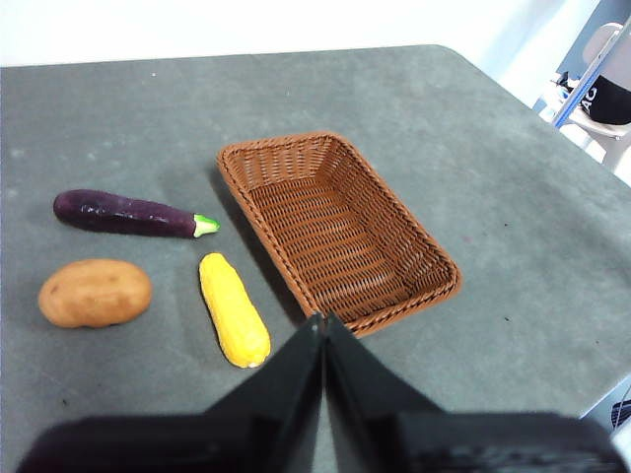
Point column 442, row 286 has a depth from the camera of 19.2 inches.
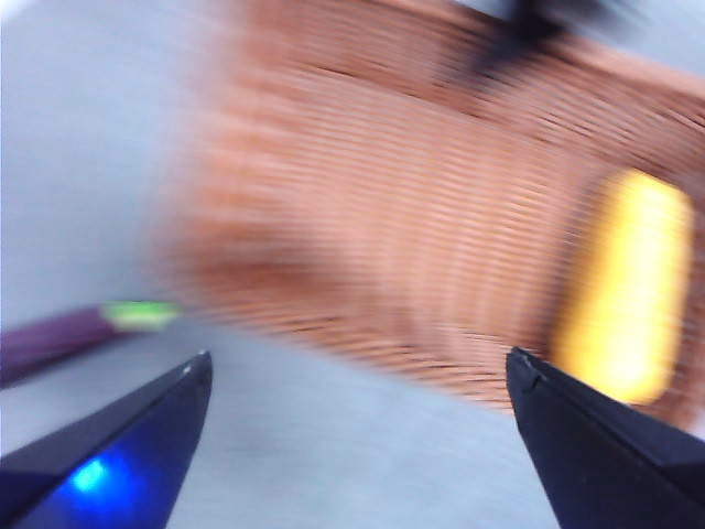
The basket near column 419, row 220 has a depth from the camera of 13.7 inches.
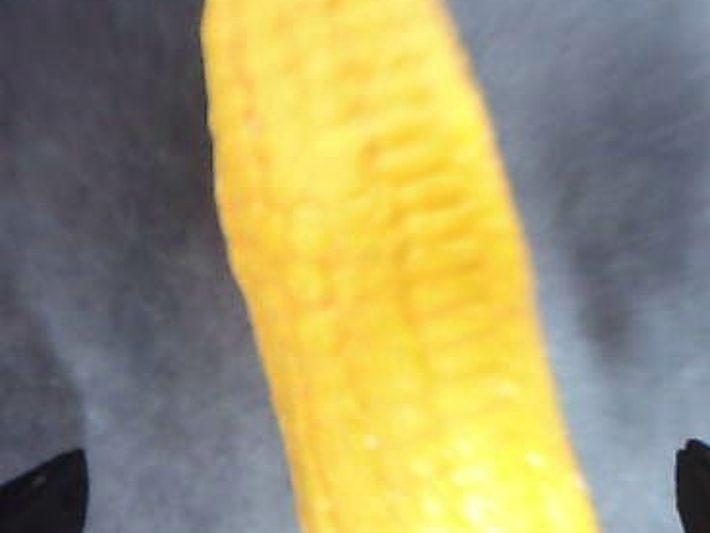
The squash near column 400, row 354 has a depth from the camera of 4.3 inches.
